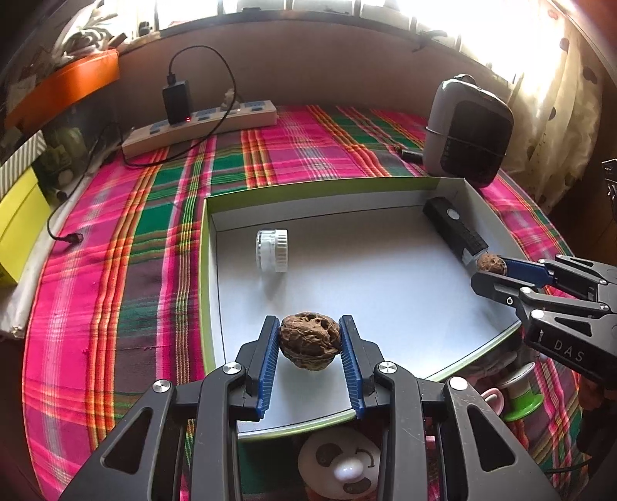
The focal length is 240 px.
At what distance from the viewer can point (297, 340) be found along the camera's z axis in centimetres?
9.9

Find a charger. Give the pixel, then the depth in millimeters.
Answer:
(177, 103), 254 millimeters

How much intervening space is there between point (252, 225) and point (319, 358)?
11.7 centimetres

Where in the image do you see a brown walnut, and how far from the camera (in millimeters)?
[311, 341], 98 millimeters

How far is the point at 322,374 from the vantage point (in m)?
0.12

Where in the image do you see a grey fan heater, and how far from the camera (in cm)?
(467, 131), 19.2 cm

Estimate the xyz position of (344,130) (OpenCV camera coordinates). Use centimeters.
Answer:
(5.4, -20.0, 32.0)

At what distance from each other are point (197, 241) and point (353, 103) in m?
0.46

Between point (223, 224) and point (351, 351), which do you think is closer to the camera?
point (351, 351)

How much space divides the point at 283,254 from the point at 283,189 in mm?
53

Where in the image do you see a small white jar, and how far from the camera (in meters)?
(273, 251), 0.136 meters

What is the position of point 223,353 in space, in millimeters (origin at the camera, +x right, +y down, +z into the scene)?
(-47, 51, 119)

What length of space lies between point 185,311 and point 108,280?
3.35 inches

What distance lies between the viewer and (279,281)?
15.2 centimetres

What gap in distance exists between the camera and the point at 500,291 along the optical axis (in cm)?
11.7

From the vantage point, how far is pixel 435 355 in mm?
125

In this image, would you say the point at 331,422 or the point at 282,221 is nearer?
the point at 331,422

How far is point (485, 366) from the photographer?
4.48 inches

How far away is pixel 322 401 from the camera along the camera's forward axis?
109 millimetres

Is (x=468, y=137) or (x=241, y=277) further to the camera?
(x=468, y=137)

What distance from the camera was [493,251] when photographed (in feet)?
0.56
